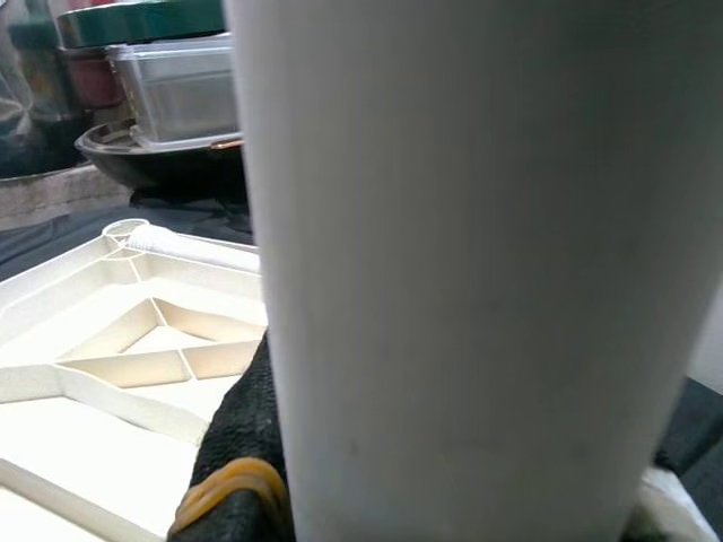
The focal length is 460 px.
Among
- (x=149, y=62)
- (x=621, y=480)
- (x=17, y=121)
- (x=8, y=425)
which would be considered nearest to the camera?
(x=621, y=480)

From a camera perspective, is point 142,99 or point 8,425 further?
point 142,99

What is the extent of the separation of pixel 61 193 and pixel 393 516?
110.6 centimetres

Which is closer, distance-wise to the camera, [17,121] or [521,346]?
[521,346]

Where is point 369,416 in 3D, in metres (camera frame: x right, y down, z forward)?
(0.001, 0.019, 0.057)

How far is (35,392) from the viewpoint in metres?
0.33

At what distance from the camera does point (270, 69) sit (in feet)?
0.16

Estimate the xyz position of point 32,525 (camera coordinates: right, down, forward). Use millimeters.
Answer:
(-180, 141, 249)

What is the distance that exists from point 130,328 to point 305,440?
0.39 meters

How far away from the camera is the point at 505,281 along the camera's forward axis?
4.7 cm

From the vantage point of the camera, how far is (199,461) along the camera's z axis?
66mm

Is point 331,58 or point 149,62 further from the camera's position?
point 149,62

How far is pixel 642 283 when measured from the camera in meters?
0.05

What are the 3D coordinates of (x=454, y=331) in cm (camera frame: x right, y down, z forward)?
(1.0, 0.7, 5.0)

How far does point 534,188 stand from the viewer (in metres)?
0.04

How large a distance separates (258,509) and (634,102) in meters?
0.06

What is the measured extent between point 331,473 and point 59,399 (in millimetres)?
351

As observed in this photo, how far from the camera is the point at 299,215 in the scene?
0.05 metres

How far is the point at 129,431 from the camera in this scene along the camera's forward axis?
30.3 cm

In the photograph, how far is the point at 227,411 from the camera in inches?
2.78

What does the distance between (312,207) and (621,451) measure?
0.05 metres

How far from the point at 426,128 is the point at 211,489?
0.176 ft

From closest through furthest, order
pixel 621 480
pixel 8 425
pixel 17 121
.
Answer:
pixel 621 480, pixel 8 425, pixel 17 121
